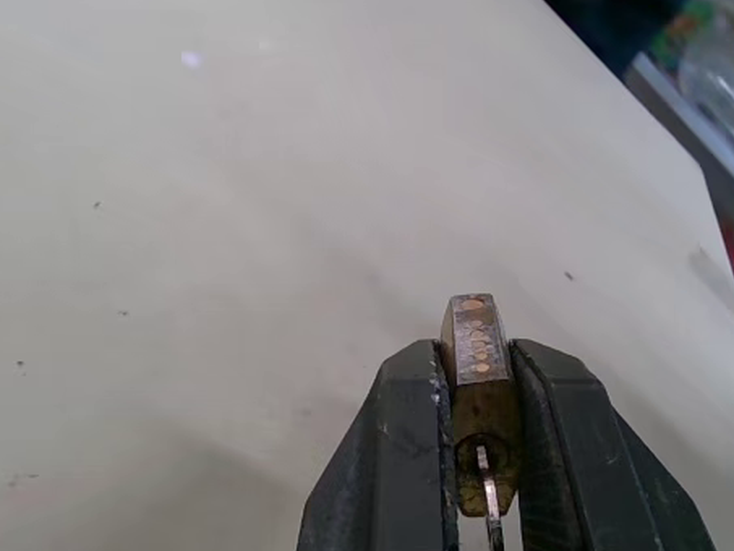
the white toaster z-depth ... Can't see any white toaster
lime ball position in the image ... No lime ball visible
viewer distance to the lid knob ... Not in frame
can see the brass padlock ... Yes
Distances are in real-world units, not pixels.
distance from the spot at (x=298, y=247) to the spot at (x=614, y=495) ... 4.2 inches
